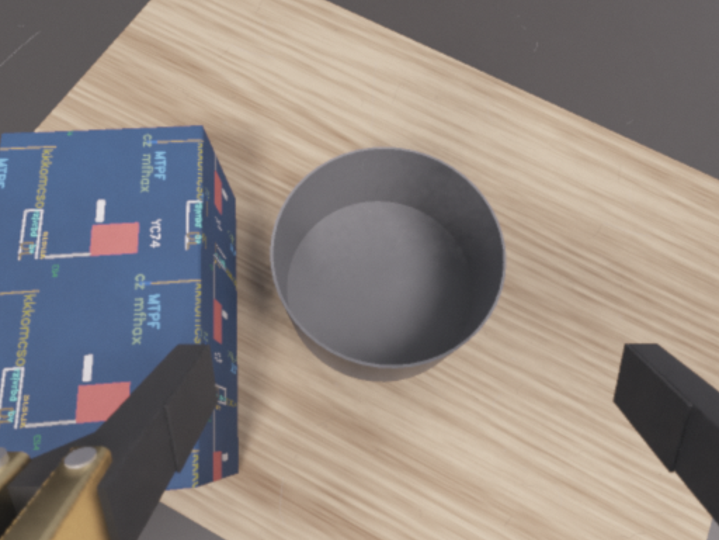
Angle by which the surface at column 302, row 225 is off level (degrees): 89°
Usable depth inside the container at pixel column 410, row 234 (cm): 5 cm
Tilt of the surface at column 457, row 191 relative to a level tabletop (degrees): 90°
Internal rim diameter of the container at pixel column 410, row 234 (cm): 9 cm
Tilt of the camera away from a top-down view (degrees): 20°
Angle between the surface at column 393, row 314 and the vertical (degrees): 90°
